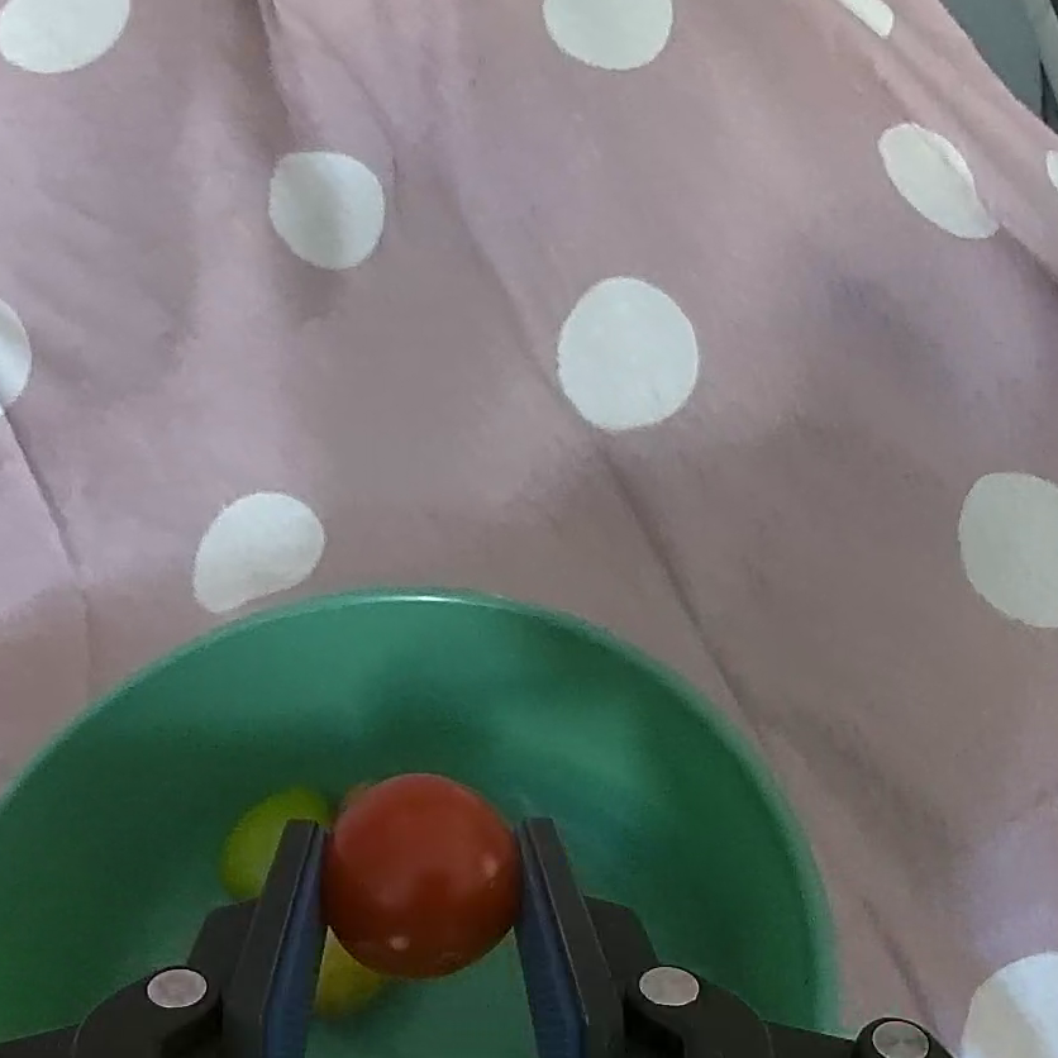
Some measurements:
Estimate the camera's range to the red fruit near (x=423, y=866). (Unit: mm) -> 102 mm
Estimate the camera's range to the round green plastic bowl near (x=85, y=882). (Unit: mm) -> 204 mm
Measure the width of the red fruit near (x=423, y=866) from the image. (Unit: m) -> 0.028 m
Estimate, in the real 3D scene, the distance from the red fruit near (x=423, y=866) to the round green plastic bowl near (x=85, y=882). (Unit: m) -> 0.146 m
